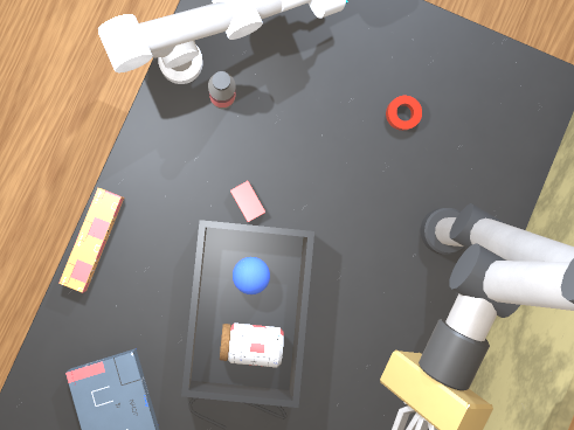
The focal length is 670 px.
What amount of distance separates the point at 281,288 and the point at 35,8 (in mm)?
1237

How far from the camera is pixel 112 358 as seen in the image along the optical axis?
3.874 ft

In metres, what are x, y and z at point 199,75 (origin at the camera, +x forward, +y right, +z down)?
(1.232, -0.163, -0.260)

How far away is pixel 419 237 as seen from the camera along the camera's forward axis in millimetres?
1261

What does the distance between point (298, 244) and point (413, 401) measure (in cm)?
44.0

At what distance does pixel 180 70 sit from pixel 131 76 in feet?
2.612

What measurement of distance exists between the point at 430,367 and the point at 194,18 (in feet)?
1.981

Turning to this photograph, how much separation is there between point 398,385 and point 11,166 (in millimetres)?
1429

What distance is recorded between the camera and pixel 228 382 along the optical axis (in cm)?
122.6

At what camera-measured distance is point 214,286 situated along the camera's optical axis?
1.226m

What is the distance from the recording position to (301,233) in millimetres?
1168

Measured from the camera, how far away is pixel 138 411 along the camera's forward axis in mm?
1180

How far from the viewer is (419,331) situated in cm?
125.8

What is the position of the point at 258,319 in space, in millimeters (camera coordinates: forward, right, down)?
(1232, -51, 190)

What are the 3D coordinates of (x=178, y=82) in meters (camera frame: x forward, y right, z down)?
(1.210, -0.199, -0.243)

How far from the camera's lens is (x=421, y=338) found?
1.258 meters

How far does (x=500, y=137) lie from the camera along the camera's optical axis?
1276 millimetres
